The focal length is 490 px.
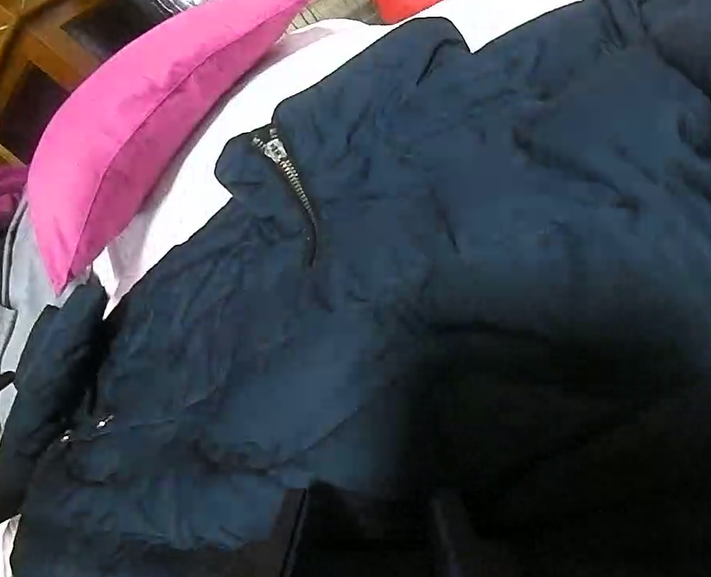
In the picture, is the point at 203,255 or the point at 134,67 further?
the point at 134,67

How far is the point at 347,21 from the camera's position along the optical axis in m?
0.563

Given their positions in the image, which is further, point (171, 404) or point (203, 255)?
point (203, 255)

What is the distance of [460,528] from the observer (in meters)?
0.090

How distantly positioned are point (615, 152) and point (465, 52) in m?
0.156

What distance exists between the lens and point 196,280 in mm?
317

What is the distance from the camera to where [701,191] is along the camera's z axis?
10.9cm

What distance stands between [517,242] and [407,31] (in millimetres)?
200

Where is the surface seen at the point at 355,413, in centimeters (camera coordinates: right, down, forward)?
(0.0, 3.9, 14.9)

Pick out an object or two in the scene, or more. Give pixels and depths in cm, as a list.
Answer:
- navy puffer jacket (558,260): 12.8 cm
- pink pillow (153,125): 45.0 cm

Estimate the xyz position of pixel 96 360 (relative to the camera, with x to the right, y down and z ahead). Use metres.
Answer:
(-0.200, 0.049, 0.337)

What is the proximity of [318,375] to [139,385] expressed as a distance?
18.2cm

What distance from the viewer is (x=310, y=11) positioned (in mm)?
846

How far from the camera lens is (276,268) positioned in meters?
0.268

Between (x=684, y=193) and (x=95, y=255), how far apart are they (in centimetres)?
52.4

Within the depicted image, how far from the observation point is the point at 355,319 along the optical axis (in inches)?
6.85

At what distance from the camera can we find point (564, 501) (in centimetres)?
9.8

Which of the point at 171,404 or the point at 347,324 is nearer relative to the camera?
the point at 347,324
